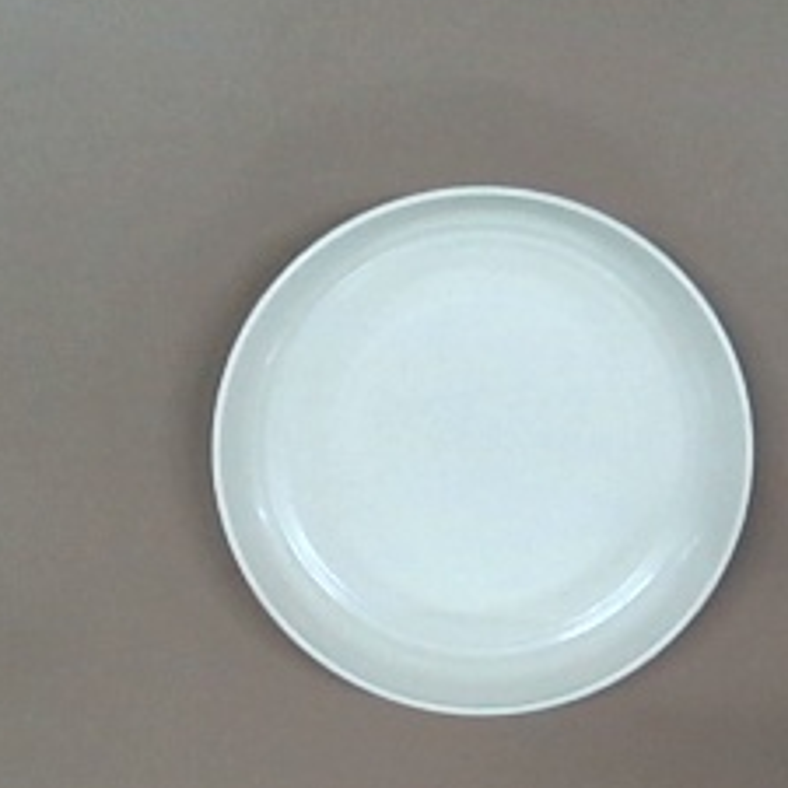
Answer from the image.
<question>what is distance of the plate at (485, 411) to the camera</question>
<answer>51.3 centimeters</answer>
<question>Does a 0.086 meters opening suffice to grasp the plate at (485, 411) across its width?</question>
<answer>no</answer>
